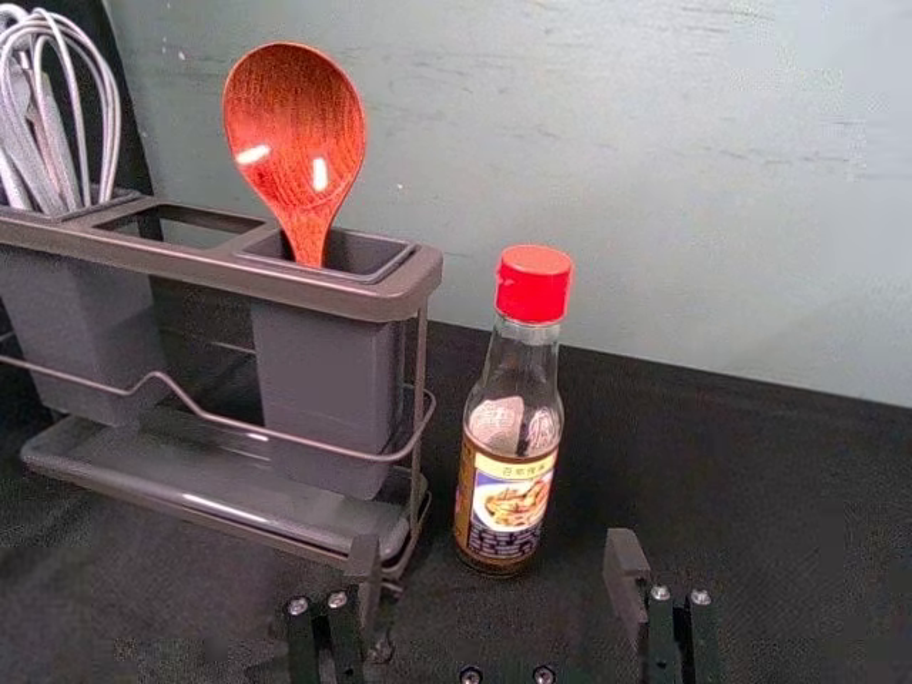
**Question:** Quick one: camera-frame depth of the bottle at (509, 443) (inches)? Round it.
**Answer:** Roughly 10 inches

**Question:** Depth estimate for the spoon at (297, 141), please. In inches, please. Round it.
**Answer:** Roughly 10 inches

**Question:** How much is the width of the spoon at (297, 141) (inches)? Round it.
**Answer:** Roughly 2 inches

